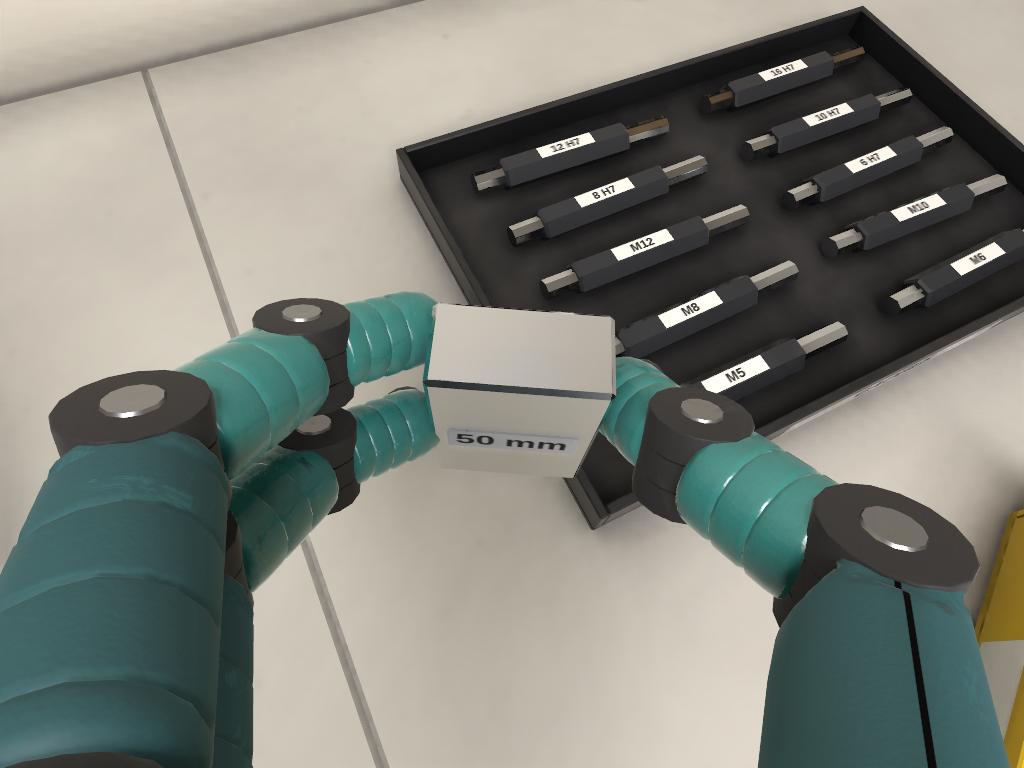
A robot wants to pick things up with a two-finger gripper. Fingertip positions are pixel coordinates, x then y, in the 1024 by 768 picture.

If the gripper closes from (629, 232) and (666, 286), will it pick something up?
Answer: Yes

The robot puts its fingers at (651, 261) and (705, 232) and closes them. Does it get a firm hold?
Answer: No

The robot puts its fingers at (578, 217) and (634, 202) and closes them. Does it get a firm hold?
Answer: No

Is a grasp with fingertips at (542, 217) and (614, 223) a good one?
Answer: No

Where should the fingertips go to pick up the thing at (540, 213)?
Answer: [[593, 184], [629, 233]]

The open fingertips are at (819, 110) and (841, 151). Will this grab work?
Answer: Yes

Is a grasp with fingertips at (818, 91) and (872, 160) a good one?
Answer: No

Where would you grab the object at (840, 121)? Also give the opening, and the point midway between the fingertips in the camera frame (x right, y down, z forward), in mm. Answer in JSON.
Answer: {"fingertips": [[807, 111], [846, 152]], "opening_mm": 34, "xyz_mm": [173, -139, 324]}

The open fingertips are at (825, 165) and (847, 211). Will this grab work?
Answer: Yes

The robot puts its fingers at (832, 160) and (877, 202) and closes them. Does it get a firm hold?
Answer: Yes

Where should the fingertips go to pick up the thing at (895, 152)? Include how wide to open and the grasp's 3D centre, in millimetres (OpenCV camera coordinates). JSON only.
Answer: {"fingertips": [[845, 152], [890, 198]], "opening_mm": 35, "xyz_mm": [187, -110, 311]}

